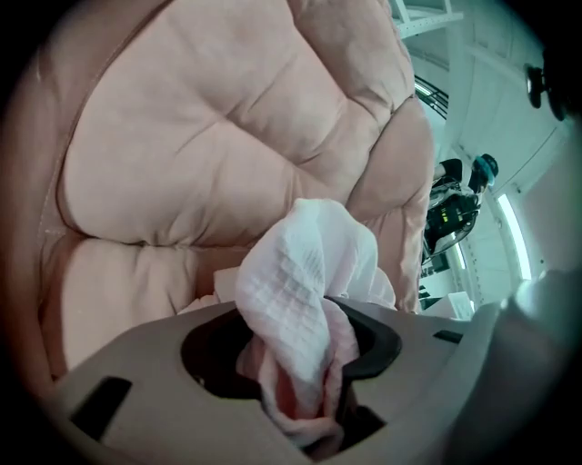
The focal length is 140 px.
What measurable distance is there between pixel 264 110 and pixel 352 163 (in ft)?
0.491

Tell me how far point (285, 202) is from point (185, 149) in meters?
0.121

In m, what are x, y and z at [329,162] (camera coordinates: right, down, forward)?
(0.055, -0.095, 0.177)

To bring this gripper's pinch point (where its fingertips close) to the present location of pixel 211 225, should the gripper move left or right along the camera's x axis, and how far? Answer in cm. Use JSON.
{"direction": "left", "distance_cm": 8.9}

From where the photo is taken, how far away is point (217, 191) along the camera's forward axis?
0.115 metres

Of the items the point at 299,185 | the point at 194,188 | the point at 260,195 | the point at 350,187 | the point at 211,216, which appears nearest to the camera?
the point at 194,188

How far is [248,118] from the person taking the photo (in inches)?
4.26

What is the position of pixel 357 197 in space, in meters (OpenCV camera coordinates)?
(0.124, -0.060, 0.236)

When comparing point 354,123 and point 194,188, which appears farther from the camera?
point 354,123

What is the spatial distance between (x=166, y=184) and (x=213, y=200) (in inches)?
1.67

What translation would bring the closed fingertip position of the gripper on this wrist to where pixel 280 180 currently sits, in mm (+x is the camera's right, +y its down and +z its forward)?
(-20, -114, 51)

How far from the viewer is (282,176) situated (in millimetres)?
162

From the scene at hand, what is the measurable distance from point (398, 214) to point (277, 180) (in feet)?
0.778

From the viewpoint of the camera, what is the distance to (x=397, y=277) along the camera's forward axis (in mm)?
191

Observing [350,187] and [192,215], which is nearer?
[192,215]

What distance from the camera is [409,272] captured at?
0.192 meters

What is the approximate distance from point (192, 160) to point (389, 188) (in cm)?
29.8

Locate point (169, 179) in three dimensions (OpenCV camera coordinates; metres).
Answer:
(-0.095, -0.040, 0.083)

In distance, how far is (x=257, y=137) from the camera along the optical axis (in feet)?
0.426

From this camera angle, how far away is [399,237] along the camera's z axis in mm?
210

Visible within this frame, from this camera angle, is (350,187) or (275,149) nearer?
(275,149)

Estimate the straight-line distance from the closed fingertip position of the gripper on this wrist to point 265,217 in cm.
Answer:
9.2

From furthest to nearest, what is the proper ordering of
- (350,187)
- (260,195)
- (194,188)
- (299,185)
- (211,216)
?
(350,187) → (299,185) → (260,195) → (211,216) → (194,188)

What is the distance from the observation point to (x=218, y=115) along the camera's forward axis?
9.2 cm

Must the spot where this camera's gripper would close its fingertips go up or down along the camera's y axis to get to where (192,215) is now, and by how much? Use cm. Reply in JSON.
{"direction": "up", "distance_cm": 6.7}

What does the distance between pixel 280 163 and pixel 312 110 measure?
0.243 feet

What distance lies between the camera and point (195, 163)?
0.303ft
